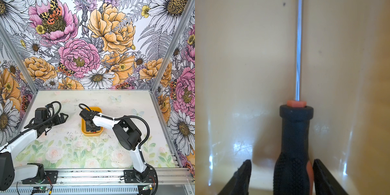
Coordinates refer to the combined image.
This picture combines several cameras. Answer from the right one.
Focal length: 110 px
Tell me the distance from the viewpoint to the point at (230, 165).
It's 4.1 inches away.

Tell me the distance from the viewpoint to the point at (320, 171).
It's 3.0 inches away.

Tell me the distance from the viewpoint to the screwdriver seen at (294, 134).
It's 3.2 inches away.

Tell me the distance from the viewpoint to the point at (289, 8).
It's 3.4 inches away.

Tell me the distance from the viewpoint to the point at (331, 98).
It's 3.9 inches away.

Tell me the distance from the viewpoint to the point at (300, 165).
It's 3.1 inches away.

